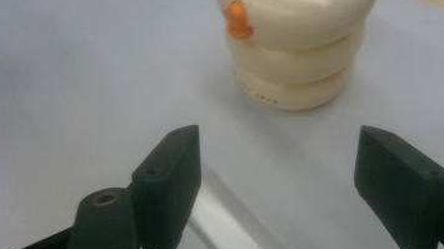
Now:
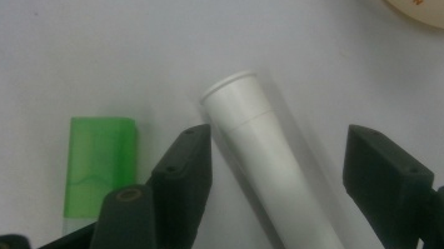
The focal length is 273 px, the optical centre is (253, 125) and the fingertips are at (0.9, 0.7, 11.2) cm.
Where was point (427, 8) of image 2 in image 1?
[283, 103]
